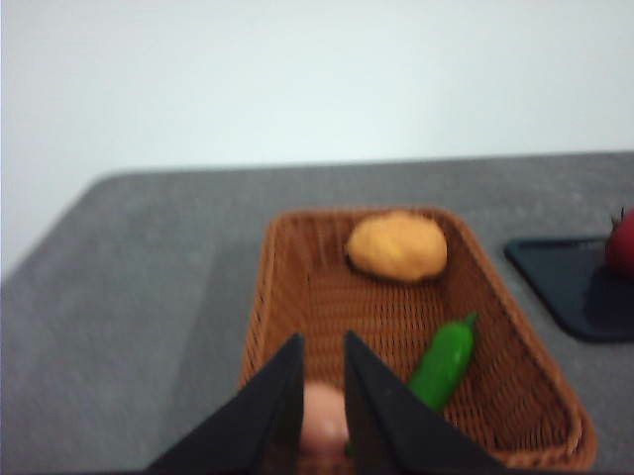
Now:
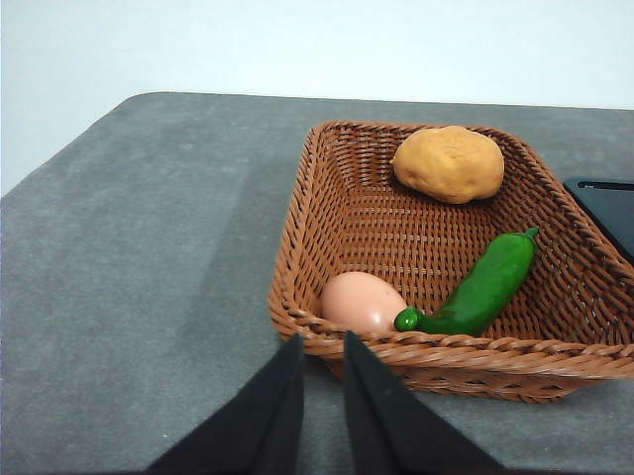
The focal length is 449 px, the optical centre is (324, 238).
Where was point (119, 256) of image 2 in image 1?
[92, 369]
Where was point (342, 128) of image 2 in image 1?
[298, 219]
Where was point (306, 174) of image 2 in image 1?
[265, 277]
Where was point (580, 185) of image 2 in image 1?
[520, 247]
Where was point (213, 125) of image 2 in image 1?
[178, 206]
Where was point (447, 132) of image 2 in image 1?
[392, 222]
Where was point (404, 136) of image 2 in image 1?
[356, 222]
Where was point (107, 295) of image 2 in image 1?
[82, 415]
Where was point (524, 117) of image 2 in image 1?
[470, 172]
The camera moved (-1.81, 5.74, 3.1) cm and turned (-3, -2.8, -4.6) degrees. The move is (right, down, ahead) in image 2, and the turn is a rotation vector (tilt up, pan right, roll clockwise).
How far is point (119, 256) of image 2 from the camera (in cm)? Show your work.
In image 1: (92, 369)
Lens distortion: small
Without the rotation = (92, 369) rotated by (3, 2.8, 4.6) degrees = (113, 324)
Parallax in y = 324 − 256 = 68 px
Pixels from centre = 324 − 238 = 86 px
Depth = (focal length × move down − pixels from centre × move ahead) / parallax = (449 × 5.74 − 86 × 3.1) / 68 = (2577.26 − 266.6) / 68 = 2310.66 / 68 = 34.0 cm
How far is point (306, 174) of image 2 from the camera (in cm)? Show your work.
In image 1: (265, 277)
Lens distortion: small
Without the rotation = (265, 277) rotated by (3, 2.8, 4.6) degrees = (285, 249)
Parallax in y = 249 − 174 = 75 px
Pixels from centre = 249 − 238 = 11 px
Depth = (focal length × move down − pixels from centre × move ahead) / parallax = (449 × 5.74 − 11 × 3.1) / 75 = (2577.26 − 34.1) / 75 = 2543.16 / 75 = 33.9 cm
